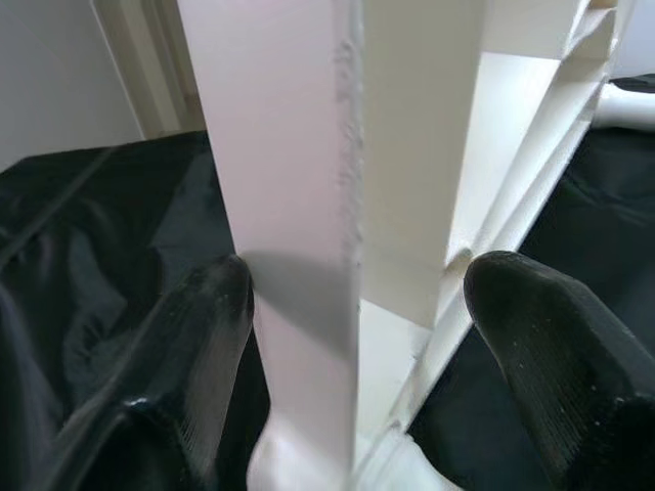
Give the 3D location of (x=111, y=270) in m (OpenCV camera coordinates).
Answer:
(-0.148, 0.017, 0.281)

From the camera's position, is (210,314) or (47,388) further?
(47,388)

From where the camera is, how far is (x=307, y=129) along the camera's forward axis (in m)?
0.069

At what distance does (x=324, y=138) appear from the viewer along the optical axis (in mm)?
68

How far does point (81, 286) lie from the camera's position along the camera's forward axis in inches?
10.61

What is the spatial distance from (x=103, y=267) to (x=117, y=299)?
4.6cm

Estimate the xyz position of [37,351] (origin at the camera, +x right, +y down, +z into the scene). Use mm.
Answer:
(-156, 57, 222)

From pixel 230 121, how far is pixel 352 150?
2.6 centimetres

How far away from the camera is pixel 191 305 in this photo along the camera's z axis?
70 mm

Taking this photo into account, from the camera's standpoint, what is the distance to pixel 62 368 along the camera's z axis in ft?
0.685

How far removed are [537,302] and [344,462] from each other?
78 millimetres

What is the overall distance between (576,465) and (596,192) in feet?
0.918

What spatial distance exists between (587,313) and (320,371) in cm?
5.9

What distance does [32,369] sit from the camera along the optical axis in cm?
21.0

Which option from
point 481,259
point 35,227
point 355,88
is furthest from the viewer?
point 35,227

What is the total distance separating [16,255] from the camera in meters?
0.318

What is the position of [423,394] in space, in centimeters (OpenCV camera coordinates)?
(3.6, 5.8, 16.3)

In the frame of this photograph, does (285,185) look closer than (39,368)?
Yes

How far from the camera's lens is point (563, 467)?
0.064 metres

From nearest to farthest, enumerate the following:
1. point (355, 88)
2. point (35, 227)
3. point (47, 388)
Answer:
point (355, 88)
point (47, 388)
point (35, 227)

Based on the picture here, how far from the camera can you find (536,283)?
78mm

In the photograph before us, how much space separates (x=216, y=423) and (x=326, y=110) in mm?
56

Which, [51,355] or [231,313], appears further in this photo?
[51,355]
